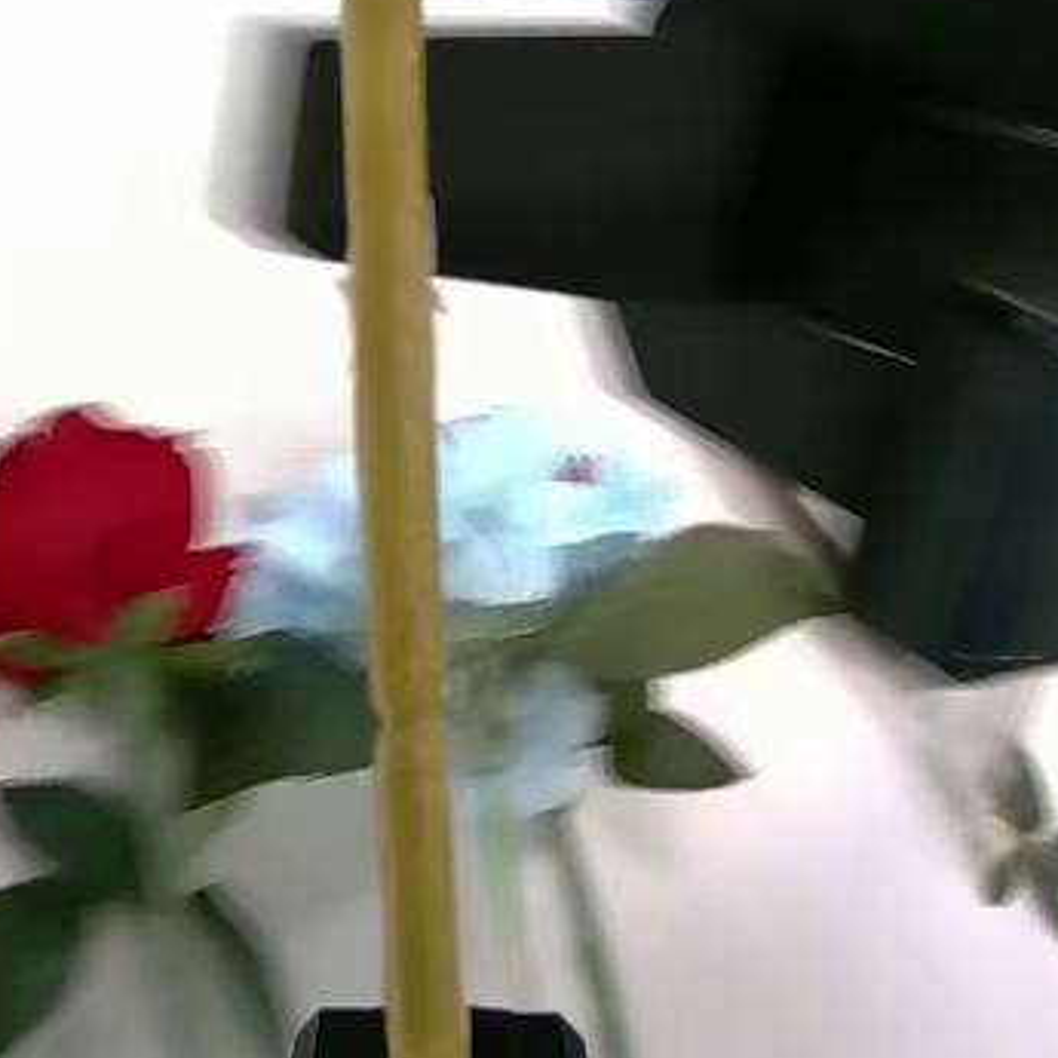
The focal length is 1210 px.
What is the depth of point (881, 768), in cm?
61.0
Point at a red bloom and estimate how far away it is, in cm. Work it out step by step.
Location: (69, 522)
Endpoints: (61, 415), (95, 643)
Apparent size = sqrt((95 - 61)^2 + (643 - 415)^2) = 231 px
Real size ≈ 6.2 cm
Distance = focal length * real size / apparent size = 1210 * 6.2 / 231 = 32.5 cm
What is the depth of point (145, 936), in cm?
32.8
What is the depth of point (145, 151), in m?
0.503
